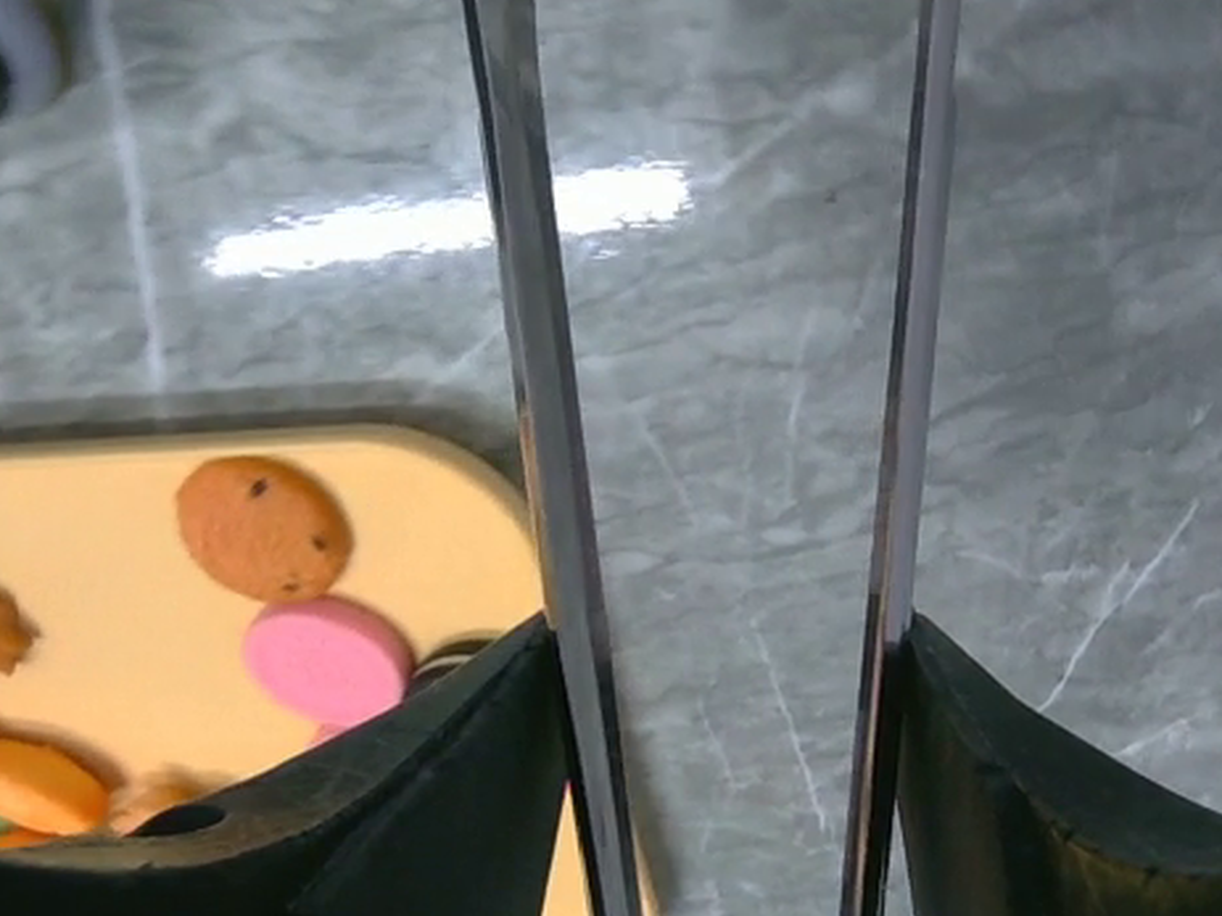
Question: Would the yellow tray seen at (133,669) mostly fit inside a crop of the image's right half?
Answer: no

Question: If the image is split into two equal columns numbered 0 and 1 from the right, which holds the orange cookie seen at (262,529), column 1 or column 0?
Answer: column 1

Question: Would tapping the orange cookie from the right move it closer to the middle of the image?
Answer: no

